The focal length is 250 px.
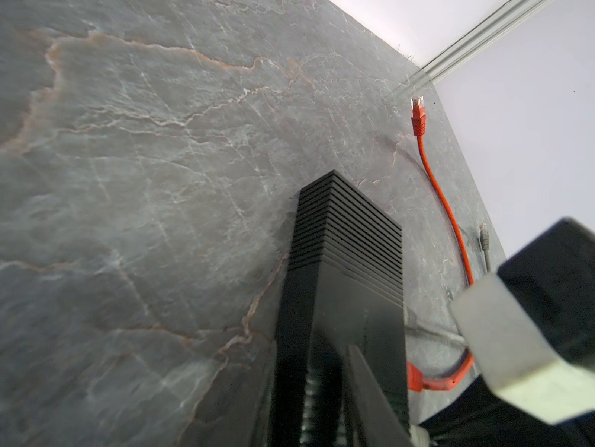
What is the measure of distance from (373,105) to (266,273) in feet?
0.739

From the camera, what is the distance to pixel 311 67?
0.204 metres

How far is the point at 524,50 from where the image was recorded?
0.474 meters

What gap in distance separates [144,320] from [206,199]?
0.159ft

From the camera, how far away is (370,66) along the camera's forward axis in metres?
0.297

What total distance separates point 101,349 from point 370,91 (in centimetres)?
29.6

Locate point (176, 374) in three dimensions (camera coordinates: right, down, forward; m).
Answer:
(-0.040, 0.047, 0.086)

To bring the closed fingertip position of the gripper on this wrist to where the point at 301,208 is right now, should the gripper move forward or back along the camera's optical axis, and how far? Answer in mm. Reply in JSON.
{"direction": "forward", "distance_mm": 44}

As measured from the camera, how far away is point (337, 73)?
0.764ft

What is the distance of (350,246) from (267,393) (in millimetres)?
69

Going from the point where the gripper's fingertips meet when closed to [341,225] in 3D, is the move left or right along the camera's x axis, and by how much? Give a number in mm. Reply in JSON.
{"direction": "right", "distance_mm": 20}

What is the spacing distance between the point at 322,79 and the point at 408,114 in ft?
0.613

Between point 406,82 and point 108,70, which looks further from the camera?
point 406,82

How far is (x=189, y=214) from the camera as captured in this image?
10.4 centimetres

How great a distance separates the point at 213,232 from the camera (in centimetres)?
10.8

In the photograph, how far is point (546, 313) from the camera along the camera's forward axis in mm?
64

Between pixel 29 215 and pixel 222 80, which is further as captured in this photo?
pixel 222 80

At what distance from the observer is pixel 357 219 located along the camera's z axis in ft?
0.431

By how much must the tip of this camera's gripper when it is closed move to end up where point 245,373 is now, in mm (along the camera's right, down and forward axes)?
(-22, 5, 5)

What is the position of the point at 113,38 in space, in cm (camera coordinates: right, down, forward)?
(-7.6, -7.1, 10.5)

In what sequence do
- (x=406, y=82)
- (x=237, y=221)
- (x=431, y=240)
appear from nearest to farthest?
(x=237, y=221) < (x=431, y=240) < (x=406, y=82)

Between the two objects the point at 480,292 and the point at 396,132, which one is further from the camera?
the point at 396,132

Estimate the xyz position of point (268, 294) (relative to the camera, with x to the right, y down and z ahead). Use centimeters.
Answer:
(-1.3, 3.0, 11.7)

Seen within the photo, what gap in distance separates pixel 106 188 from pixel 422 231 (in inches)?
9.94

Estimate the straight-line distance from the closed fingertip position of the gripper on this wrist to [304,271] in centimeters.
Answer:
3.4

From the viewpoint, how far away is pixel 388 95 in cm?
30.8

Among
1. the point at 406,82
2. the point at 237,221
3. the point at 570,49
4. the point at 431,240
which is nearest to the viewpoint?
the point at 237,221
